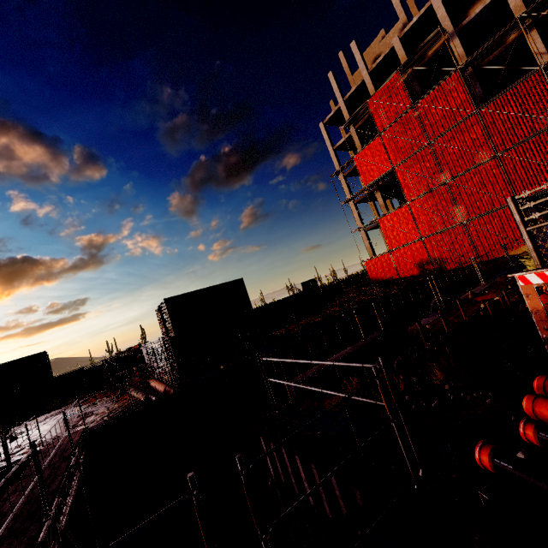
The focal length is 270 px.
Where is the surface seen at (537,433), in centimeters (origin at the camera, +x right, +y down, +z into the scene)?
(269, 163, 280)

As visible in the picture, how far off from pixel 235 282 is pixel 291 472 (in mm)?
16740

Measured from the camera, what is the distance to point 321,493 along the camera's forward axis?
4688mm

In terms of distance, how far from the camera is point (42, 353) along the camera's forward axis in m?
25.0

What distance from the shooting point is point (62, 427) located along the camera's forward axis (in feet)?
45.2

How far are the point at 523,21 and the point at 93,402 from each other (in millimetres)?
41479

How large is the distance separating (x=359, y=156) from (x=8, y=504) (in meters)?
35.7

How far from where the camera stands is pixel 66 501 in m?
6.59

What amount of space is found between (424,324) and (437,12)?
30507 mm

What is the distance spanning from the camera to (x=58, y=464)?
8.09m

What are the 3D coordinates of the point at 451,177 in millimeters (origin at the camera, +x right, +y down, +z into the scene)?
(16018, -8685, 24703)

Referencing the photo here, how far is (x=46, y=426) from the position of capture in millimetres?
16047

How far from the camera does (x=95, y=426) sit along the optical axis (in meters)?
11.6

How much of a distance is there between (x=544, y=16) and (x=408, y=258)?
2017 centimetres

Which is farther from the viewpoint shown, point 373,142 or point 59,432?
point 373,142

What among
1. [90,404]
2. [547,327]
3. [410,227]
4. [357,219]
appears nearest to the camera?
[547,327]

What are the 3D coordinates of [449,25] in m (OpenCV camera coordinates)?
(15.37, -21.73, 23.94)

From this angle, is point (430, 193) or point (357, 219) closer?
point (430, 193)

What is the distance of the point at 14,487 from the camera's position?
7438mm

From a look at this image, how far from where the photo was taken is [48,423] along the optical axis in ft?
59.4

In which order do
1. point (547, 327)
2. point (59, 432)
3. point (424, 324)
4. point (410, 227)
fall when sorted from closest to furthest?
point (547, 327), point (424, 324), point (59, 432), point (410, 227)

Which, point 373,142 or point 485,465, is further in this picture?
point 373,142

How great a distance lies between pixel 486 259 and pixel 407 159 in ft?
39.5
